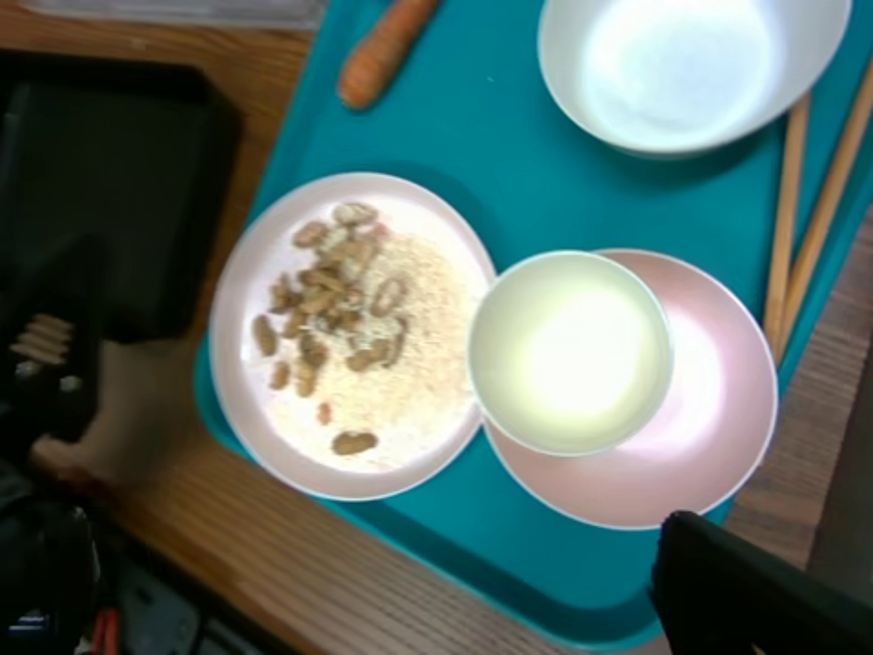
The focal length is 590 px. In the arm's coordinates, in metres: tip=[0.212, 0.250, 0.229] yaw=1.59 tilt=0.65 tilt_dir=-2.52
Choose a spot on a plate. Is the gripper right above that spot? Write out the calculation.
Plate: pixel (688, 461)
Spot straight below the gripper: (521, 449)
Offset right in the picture ≈ 0.062 m
Offset up in the picture ≈ -0.010 m
Picture right, in the arm's axes = (cos(yaw), sin(yaw)) = (cos(1.59), sin(1.59)) = (-0.019, 1.000)
Picture up, in the arm's axes = (-sin(yaw), cos(yaw)) = (-1.000, -0.019)
Move = offset right × picture right + offset up × picture up = 0.062 × (-0.019, 1.000) + (-0.010) × (-1.000, -0.019) = (0.009, 0.062) m
Goal = tip + move = (0.212, 0.250) + (0.009, 0.062) = (0.221, 0.312) m
Distance to move = √(0.009² + 0.062²) = 0.063 m
Lined up (within 0.02 m)? 0.063 ≥ 0.02, so no
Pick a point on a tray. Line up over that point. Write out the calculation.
Tray: pixel (470, 133)
Spot straight below the gripper: (521, 449)
Offset right in the picture ≈ -0.041 m
Offset up in the picture ≈ 0.165 m
Picture right, in the arm's axes = (cos(yaw), sin(yaw)) = (cos(1.59), sin(1.59)) = (-0.019, 1.000)
Picture up, in the arm's axes = (-sin(yaw), cos(yaw)) = (-1.000, -0.019)
Move = offset right × picture right + offset up × picture up = -0.041 × (-0.019, 1.000) + 0.165 × (-1.000, -0.019) = (-0.164, -0.044) m
Goal = tip + move = (0.212, 0.250) + (-0.164, -0.044) = (0.048, 0.206) m
Distance to move = √((-0.164)² + (-0.044)²) = 0.170 m
Lined up before the move (within 0.02 m)? 0.170 ≥ 0.02, so no
